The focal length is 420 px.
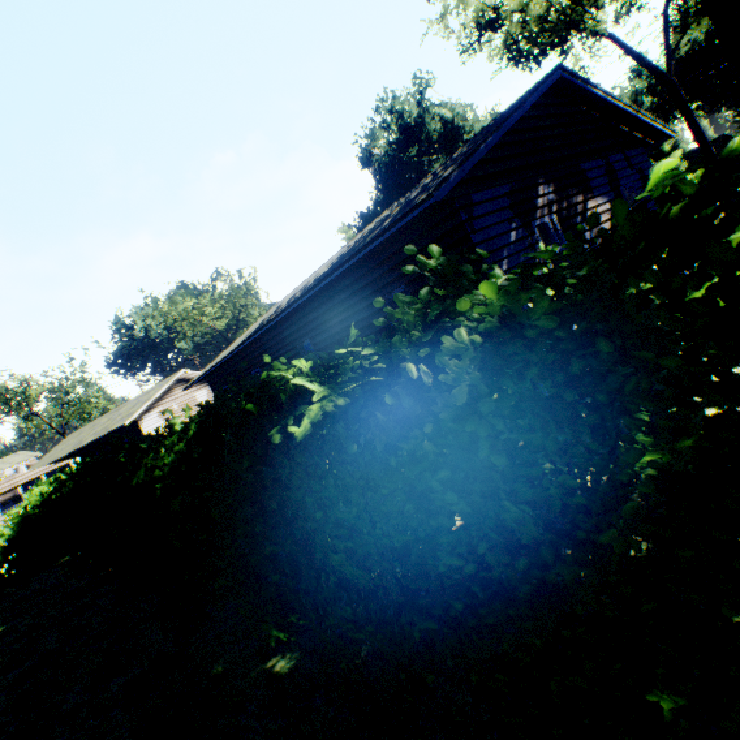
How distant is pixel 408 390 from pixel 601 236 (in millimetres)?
1039

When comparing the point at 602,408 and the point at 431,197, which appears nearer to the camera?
the point at 602,408

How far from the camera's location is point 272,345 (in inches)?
619

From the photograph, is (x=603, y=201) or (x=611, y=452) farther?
(x=603, y=201)

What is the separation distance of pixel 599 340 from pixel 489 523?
1135mm

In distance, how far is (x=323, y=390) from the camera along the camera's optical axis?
2.65m

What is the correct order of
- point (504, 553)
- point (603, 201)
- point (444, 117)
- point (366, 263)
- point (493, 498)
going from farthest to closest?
point (444, 117) → point (603, 201) → point (366, 263) → point (504, 553) → point (493, 498)

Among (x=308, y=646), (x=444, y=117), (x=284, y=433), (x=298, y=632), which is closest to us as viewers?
(x=284, y=433)

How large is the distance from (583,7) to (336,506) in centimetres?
3320

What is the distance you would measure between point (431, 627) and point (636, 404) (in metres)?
1.98

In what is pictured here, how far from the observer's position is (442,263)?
2209 mm

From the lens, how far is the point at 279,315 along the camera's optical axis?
11.7 m

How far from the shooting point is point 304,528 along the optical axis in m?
3.87

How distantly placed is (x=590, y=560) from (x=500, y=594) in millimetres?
513

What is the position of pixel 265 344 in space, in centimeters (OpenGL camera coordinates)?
(-411, 101, -1619)

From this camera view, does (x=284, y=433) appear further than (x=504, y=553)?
Yes

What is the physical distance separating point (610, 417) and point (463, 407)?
621mm

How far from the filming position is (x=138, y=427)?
31.3 metres

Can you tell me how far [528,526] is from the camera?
83.0 inches

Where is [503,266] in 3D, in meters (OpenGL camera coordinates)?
(2.58, 2.01, -8.05)

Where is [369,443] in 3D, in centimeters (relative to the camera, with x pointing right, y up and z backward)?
(-1, -49, -283)

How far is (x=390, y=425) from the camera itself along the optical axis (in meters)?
2.38

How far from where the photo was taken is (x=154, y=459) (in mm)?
4819
